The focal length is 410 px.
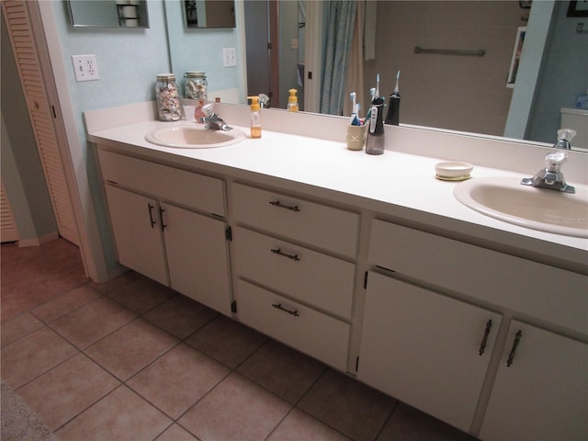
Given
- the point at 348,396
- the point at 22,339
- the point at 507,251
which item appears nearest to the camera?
the point at 507,251

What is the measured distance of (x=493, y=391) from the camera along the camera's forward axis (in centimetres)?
121

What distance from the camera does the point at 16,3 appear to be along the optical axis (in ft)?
6.70

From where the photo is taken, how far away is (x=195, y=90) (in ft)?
7.47

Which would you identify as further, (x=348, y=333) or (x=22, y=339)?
(x=22, y=339)

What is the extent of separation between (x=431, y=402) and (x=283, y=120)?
136cm

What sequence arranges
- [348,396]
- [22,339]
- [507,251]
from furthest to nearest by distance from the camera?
[22,339] → [348,396] → [507,251]

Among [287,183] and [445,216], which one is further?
[287,183]

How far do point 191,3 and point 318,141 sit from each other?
1.10 metres

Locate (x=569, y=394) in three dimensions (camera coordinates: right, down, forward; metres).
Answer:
(0.73, 0.46, 1.09)

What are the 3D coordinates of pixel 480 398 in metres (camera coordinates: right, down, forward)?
(0.56, 0.54, 1.25)

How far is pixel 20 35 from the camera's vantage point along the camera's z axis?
84.1 inches

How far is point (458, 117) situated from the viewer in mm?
1553

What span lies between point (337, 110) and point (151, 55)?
42.6 inches

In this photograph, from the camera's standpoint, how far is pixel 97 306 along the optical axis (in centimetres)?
215

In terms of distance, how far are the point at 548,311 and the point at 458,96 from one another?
33.3 inches

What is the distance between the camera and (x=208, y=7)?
2221 millimetres

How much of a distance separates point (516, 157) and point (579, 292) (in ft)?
2.03

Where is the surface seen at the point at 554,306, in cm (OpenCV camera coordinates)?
(65, 22, 104)

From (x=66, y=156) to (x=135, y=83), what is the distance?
52 centimetres

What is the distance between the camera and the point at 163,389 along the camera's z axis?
165 centimetres

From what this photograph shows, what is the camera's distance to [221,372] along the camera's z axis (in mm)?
1734

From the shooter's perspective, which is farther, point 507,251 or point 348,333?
point 348,333
